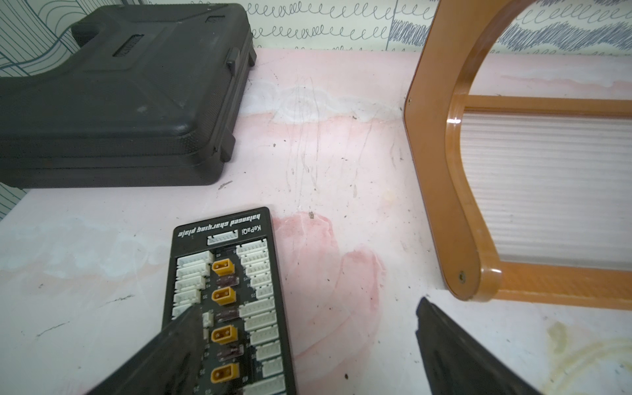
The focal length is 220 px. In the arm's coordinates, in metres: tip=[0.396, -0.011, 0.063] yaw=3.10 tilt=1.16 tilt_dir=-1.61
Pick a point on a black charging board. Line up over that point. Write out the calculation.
Black charging board: pixel (224, 236)
Going straight down, the gripper lands at: (313, 337)
Gap right in the image ≈ -0.059 m
Gap up in the image ≈ 0.053 m
Image right, in the arm's axes = (cos(yaw), sin(yaw)) = (cos(3.10), sin(3.10)) = (-0.999, 0.042)
Image up, in the arm's axes = (-sin(yaw), cos(yaw)) = (-0.042, -0.999)
Move = gap right × image right + gap up × image up = -0.059 × (-0.999, 0.042) + 0.053 × (-0.042, -0.999) = (0.057, -0.055) m
New position = tip + move = (0.396, -0.011) + (0.057, -0.055) = (0.453, -0.066) m
Distance to move = √(0.057² + (-0.055)²) = 0.079 m
Lined up before moving (within 0.02 m)? 0.079 ≥ 0.02, so no
